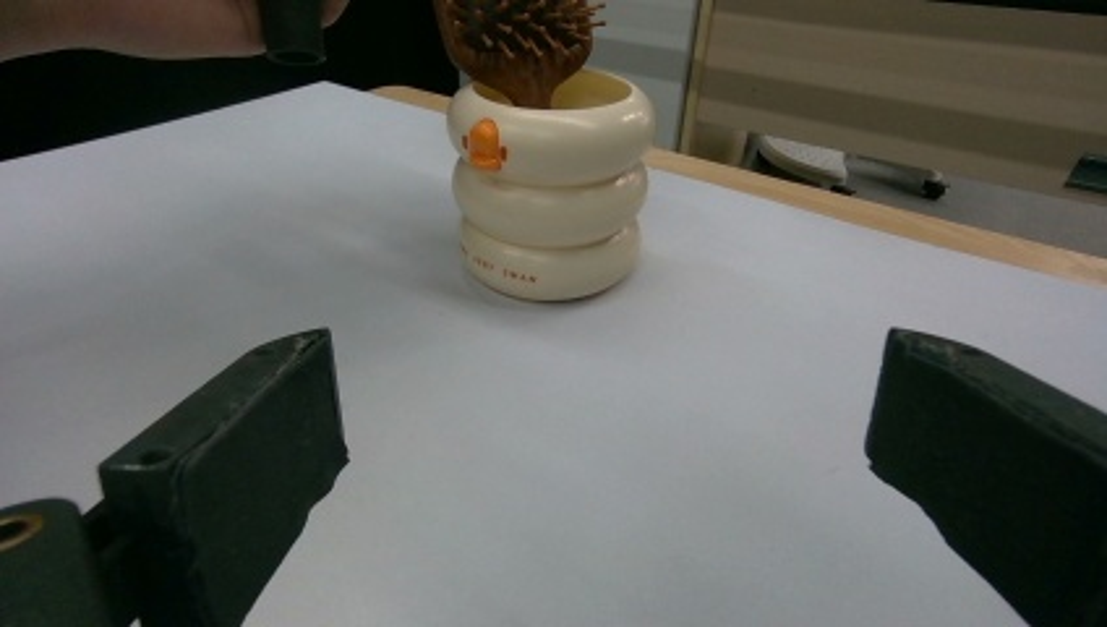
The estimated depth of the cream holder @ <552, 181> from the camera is 0.257 meters.
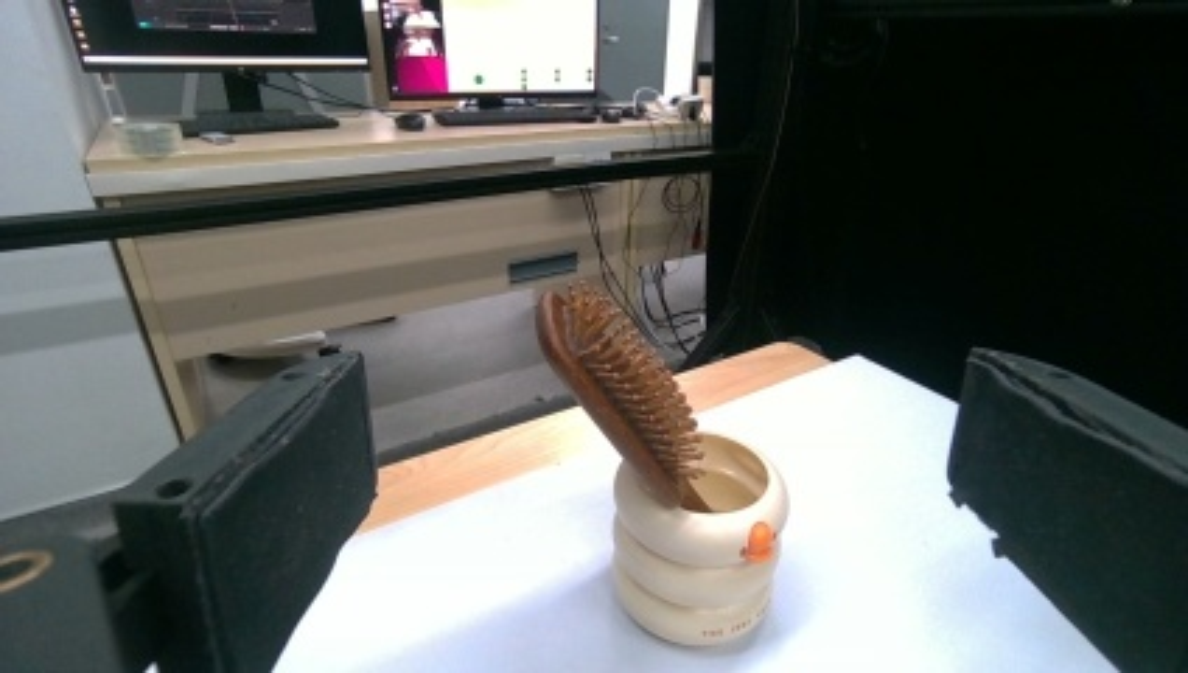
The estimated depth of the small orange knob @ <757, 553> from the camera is 0.326 meters.
